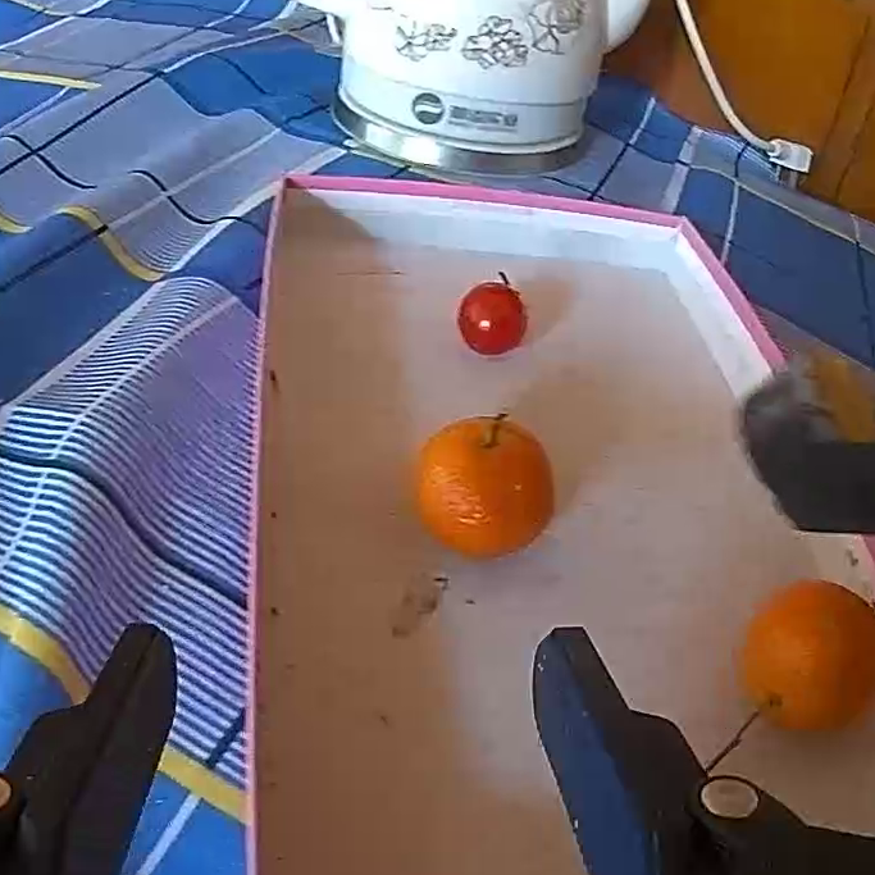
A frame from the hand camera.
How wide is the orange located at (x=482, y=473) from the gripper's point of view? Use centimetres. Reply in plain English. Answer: Around 3.6 cm across.
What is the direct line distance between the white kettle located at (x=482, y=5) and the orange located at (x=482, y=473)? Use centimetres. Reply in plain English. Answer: My estimate is 26.6 cm.
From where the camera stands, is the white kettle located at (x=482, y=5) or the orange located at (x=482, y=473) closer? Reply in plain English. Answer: The closer one is the orange.
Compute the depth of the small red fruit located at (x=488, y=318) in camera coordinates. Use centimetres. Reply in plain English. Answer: The depth is 27.1 cm.
